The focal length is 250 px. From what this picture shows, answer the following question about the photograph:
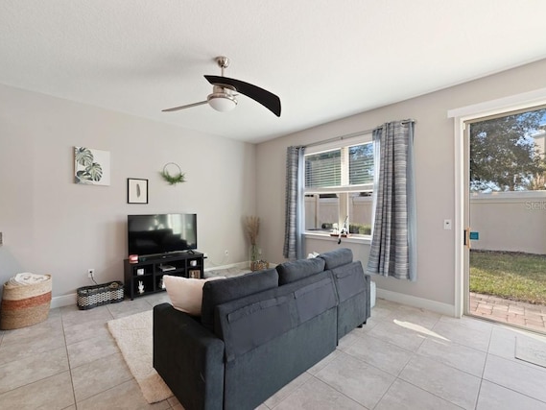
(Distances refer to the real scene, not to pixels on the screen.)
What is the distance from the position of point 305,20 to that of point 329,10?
19 cm

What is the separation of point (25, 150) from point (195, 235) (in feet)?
8.06

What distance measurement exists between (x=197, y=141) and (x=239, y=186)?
128 cm

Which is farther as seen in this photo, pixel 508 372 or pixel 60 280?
pixel 60 280

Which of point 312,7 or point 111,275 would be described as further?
point 111,275

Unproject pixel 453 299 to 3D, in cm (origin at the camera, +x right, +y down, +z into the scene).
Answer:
(216, 113, 308)

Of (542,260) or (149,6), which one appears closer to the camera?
(149,6)

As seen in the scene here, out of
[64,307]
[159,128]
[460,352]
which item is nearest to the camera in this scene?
[460,352]

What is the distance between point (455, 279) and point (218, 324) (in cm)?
298

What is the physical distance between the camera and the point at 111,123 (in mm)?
3666

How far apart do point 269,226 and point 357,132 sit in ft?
8.32

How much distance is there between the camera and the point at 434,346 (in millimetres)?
2417

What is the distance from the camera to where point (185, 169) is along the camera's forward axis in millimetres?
4509

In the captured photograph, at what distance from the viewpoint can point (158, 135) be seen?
4152 mm

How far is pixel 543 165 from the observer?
2.67 meters

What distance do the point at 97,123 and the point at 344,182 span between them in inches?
152

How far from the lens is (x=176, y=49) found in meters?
2.29

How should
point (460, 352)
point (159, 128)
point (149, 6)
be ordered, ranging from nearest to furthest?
point (149, 6) < point (460, 352) < point (159, 128)

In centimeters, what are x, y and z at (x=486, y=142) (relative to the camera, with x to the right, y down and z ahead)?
(250, -73, 302)

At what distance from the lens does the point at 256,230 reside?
5434 millimetres

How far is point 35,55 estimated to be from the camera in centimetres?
235

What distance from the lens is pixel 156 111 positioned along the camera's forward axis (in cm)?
377

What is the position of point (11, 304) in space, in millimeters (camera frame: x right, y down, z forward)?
(-2763, 1054, 2581)
